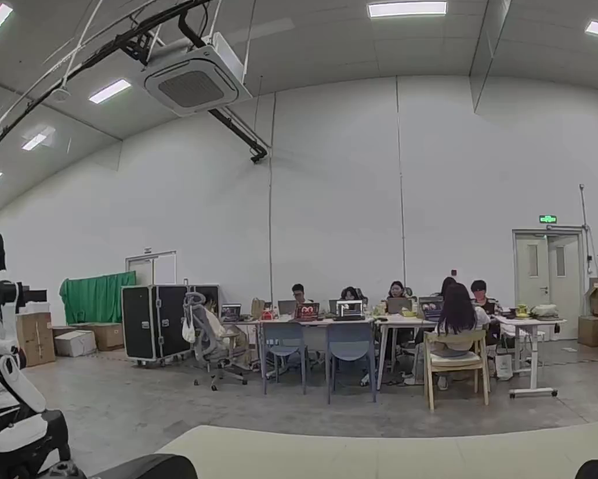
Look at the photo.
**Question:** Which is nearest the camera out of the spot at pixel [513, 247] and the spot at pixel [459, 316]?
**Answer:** The spot at pixel [459, 316].

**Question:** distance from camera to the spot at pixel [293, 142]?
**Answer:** 6.81 metres.

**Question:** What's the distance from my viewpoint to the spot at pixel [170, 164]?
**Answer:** 7.84 metres.

